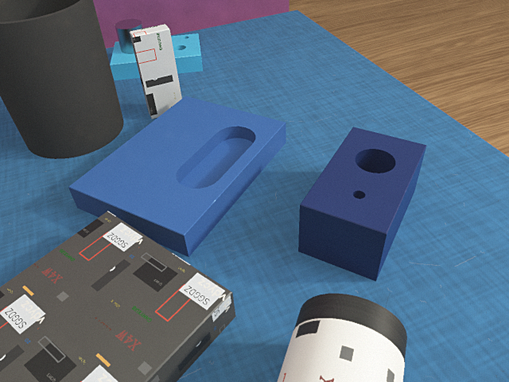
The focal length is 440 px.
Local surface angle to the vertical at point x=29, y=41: 1 degree
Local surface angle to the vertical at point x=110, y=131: 2 degrees
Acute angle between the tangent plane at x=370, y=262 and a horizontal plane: 90 degrees
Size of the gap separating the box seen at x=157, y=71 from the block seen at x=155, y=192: 1.1 cm
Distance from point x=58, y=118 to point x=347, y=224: 26.5 cm
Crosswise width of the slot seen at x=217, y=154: 3.7 cm
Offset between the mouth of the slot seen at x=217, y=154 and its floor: 1.3 cm
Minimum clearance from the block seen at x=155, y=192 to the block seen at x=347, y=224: 6.7 cm
